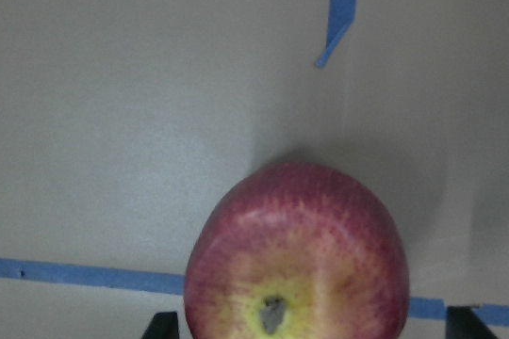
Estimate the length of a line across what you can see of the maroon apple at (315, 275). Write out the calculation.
True size: about 6.7 cm
Edges: (186, 275), (407, 275)
Apparent size = 407 - 186 = 221 px
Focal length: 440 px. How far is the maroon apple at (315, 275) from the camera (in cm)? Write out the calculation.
Depth = focal length * true size / apparent size = 440 * 6.7 / 221 = 13.3 cm
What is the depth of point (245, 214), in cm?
12.5
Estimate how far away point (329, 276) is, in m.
0.120
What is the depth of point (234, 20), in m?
0.170
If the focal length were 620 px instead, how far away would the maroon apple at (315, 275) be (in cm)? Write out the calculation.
Depth = focal length * true size / apparent size = 620 * 6.7 / 221 = 18.8 cm
